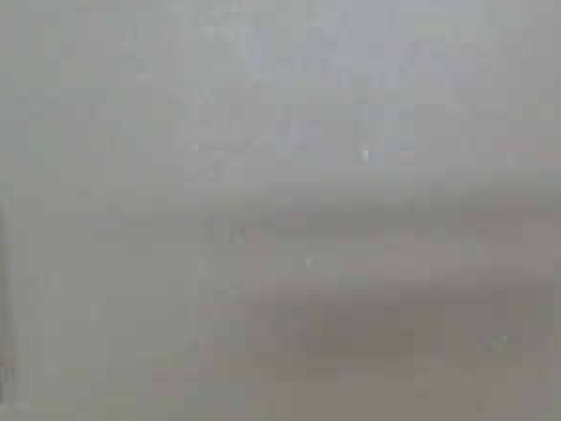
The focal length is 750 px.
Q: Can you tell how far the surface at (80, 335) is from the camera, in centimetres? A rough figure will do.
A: 60
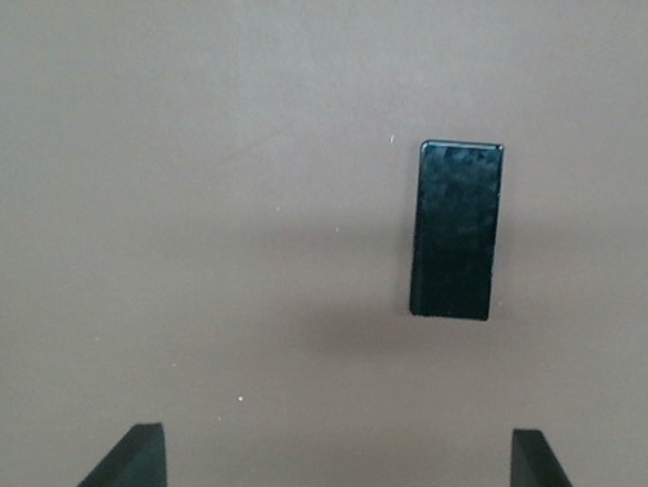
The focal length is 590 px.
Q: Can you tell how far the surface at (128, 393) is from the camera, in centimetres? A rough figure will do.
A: 57
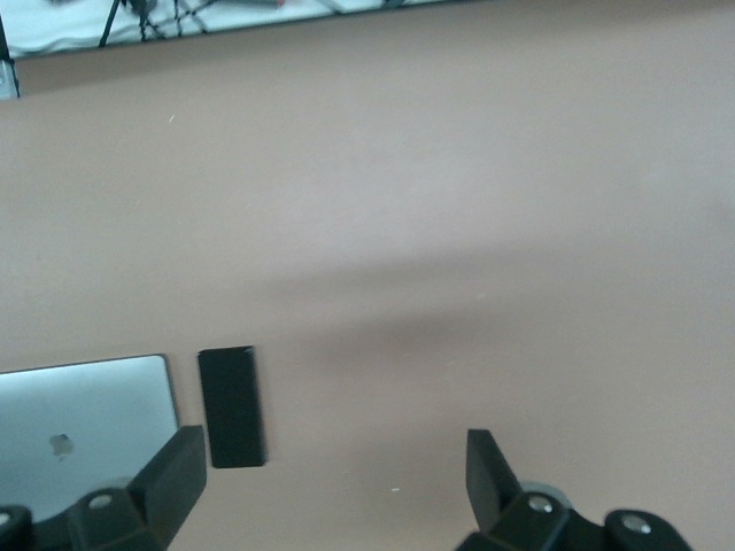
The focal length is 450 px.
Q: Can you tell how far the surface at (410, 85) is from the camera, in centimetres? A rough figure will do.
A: 53
